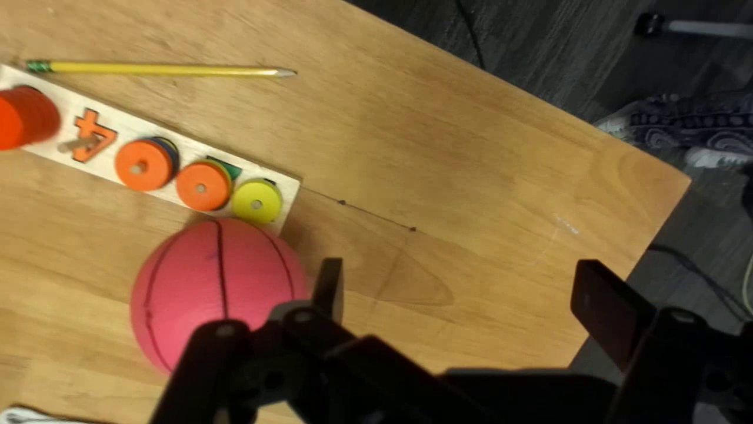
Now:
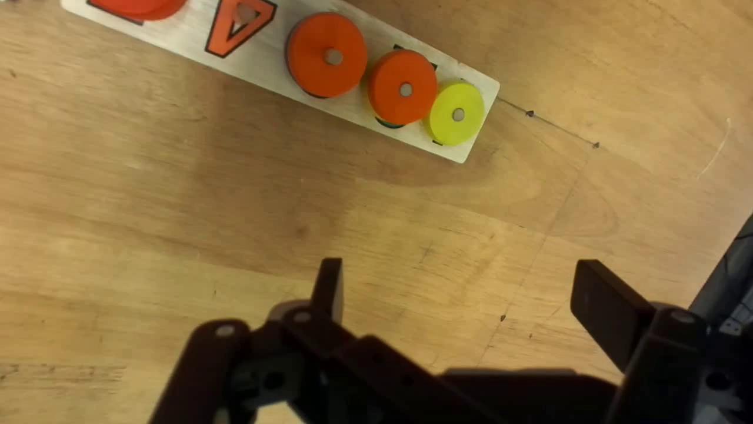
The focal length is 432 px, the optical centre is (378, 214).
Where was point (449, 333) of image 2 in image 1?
hidden
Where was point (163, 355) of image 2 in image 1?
[59, 355]
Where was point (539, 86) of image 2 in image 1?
[346, 182]
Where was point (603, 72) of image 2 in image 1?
[407, 173]
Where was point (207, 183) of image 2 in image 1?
[85, 238]
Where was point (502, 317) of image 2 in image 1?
hidden
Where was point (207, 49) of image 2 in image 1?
[73, 158]
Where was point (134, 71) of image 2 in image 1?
[34, 167]
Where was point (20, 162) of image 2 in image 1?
out of view
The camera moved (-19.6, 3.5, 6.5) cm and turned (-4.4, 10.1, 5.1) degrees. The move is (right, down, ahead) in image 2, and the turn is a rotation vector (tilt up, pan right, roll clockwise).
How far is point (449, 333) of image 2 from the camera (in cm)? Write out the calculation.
Match in image 1: hidden, so can't triangulate
Depth ~ 34.2 cm
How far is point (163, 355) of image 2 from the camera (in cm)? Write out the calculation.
Match in image 1: (59, 355)
Lens distortion: small
With the camera's turn undone = (59, 355) rotated by (4.4, -10.1, -5.1) degrees = (-51, 374)
Shift in x = -51 - 163 = -214 px
Pixels from centre = -51 - 378 = -429 px
Depth = (focal length * move right - pixels from centre * move ahead) / shift = (432 * (-19.6) - (-429) * 6.5) / (-214) = (-8467.2 - (-2788.5)) / (-214) = -5678.7 / (-214) = 26.5 cm
